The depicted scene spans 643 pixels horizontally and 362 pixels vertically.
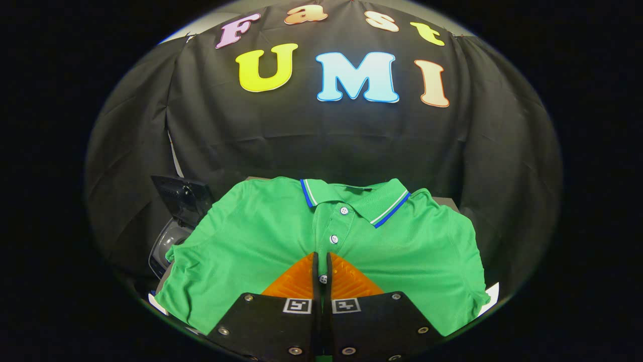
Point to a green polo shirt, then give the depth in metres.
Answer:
(260, 241), 0.160 metres

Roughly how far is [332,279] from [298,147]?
2.418 ft

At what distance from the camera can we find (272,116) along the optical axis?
67.3 centimetres

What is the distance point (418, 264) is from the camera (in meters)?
0.126

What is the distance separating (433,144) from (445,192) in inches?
12.91

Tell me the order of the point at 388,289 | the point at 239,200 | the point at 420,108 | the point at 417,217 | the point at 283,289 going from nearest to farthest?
the point at 283,289 → the point at 388,289 → the point at 417,217 → the point at 239,200 → the point at 420,108

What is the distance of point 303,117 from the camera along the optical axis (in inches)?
26.70

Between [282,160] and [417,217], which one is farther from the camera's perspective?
[282,160]

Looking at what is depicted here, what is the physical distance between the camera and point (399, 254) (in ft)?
0.465

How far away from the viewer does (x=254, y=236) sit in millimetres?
166

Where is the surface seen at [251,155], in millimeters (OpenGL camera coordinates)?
(-390, 190, -778)

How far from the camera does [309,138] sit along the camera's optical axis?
73.0 cm

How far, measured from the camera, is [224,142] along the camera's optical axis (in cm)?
71.4

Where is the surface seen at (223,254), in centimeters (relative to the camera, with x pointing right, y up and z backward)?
(-11.1, -8.2, -13.8)

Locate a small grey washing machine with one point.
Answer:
(168, 243)

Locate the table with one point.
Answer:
(492, 294)

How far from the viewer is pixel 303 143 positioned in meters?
0.746

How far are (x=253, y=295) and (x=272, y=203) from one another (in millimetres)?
161

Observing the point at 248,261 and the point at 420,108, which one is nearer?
the point at 248,261
